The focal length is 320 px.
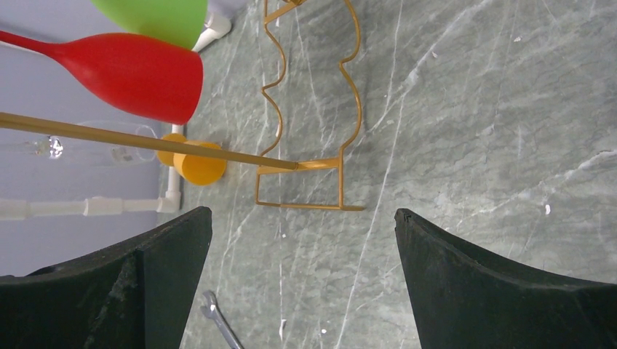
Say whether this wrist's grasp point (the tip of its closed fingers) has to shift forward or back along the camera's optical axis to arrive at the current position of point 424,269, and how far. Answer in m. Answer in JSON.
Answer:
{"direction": "back", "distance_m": 0.041}

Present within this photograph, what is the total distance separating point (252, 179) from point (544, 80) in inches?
16.72

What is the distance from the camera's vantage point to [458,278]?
0.270 ft

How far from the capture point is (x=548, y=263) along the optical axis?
0.25 metres

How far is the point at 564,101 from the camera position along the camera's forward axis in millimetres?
256

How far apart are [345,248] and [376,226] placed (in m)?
0.06

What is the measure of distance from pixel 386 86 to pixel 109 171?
752mm

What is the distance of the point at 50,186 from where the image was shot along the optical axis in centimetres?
71.5

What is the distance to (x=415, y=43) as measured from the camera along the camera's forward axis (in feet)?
1.16

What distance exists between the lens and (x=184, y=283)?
11.7cm

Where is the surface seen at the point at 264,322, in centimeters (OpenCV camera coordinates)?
(-7.8, 23.4, 49.2)

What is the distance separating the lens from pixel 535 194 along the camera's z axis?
10.39 inches

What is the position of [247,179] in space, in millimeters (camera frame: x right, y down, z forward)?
(-117, 12, 558)

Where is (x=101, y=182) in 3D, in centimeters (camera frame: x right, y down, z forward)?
(-53.5, 2.3, 78.8)

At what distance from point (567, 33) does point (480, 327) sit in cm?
29.7

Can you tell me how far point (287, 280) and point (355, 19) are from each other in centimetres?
37.5

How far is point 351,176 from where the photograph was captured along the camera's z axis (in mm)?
401

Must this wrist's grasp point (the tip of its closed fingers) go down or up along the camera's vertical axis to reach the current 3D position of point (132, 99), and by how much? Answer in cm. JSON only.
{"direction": "up", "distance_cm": 8.7}

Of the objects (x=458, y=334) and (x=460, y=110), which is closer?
(x=458, y=334)

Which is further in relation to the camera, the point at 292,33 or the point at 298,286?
the point at 292,33

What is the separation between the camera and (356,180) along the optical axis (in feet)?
1.29

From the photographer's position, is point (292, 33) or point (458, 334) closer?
point (458, 334)

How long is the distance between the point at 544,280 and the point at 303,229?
15.54 inches

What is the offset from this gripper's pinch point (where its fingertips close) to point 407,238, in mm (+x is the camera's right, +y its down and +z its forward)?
(44, 8, -21)

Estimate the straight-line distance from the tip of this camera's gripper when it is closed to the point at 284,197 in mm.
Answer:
338

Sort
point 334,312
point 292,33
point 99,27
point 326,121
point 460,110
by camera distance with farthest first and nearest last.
point 99,27 > point 292,33 > point 326,121 > point 334,312 > point 460,110

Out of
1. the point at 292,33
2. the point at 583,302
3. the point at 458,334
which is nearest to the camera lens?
the point at 583,302
